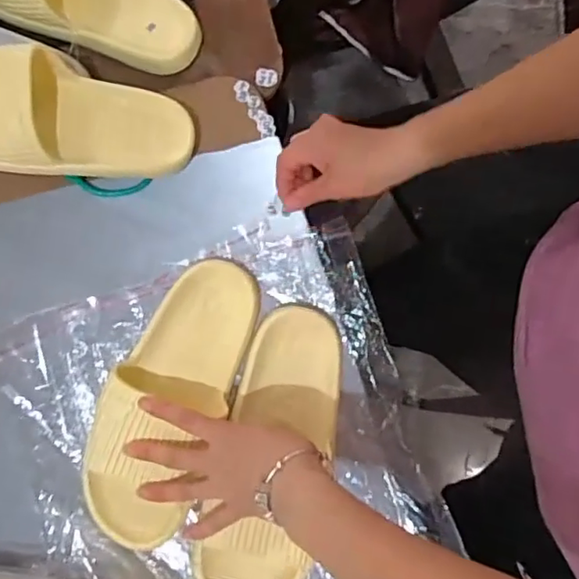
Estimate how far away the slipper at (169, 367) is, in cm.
49.1
